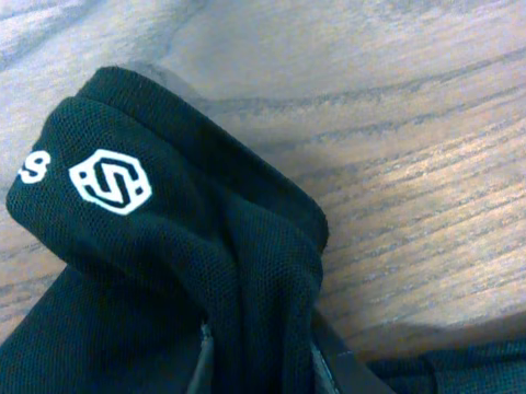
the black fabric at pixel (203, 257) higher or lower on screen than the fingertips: higher
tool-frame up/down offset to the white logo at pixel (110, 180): up 0.03 metres
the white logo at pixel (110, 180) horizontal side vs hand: left
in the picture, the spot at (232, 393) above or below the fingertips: below
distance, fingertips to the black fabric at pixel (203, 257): 0.02 metres
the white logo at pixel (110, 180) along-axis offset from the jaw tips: 0.02 metres
